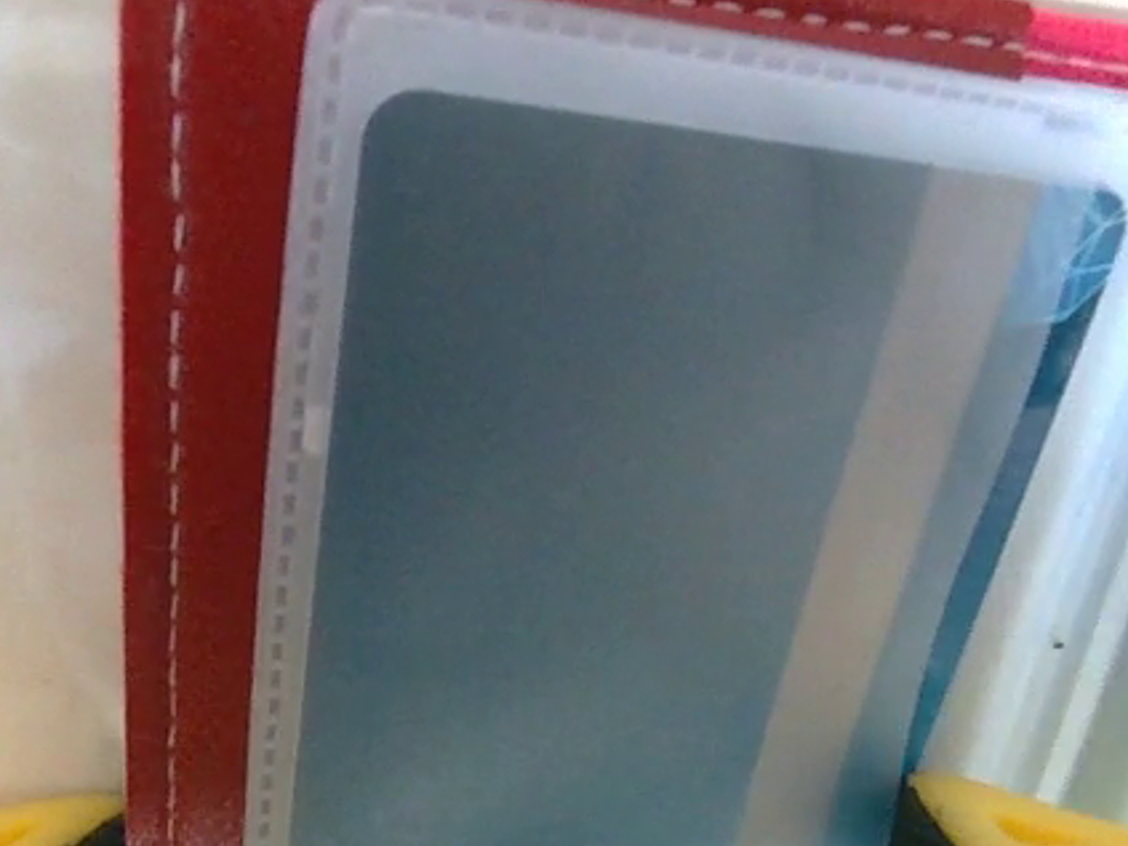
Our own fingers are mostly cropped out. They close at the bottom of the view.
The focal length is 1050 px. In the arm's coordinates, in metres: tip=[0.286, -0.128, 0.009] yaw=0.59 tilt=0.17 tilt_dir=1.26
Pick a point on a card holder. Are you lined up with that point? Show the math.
Card holder: pixel (209, 329)
Where the gripper would land: (508, 827)
Gap right in the picture ≈ -0.021 m
Gap up in the picture ≈ 0.048 m
Picture right, in the arm's axes = (cos(yaw), sin(yaw)) = (cos(0.59), sin(0.59)) = (0.831, 0.556)
Picture up, in the arm's axes = (-sin(yaw), cos(yaw)) = (-0.556, 0.831)
Move = gap right × picture right + gap up × picture up = -0.021 × (0.831, 0.556) + 0.048 × (-0.556, 0.831) = (-0.044, 0.028) m
Goal = tip + move = (0.286, -0.128) + (-0.044, 0.028) = (0.242, -0.100) m
Distance to move = √((-0.044)² + 0.028²) = 0.052 m
Lined up (within 0.02 m)? 0.052 ≥ 0.02, so no
